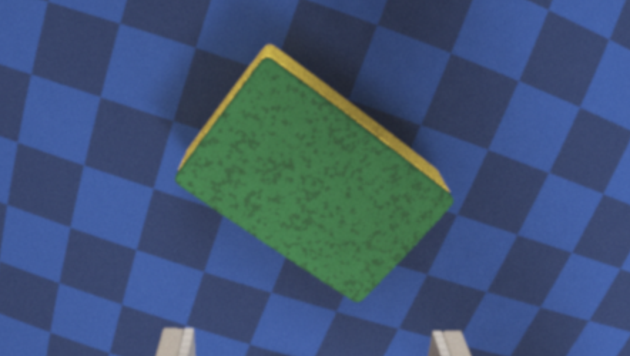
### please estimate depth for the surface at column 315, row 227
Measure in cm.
27.4 cm

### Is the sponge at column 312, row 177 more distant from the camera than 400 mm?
no

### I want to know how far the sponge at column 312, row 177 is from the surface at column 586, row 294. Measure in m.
0.186 m

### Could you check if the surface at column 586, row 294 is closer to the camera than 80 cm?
yes

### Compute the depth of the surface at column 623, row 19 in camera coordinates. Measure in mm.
277 mm

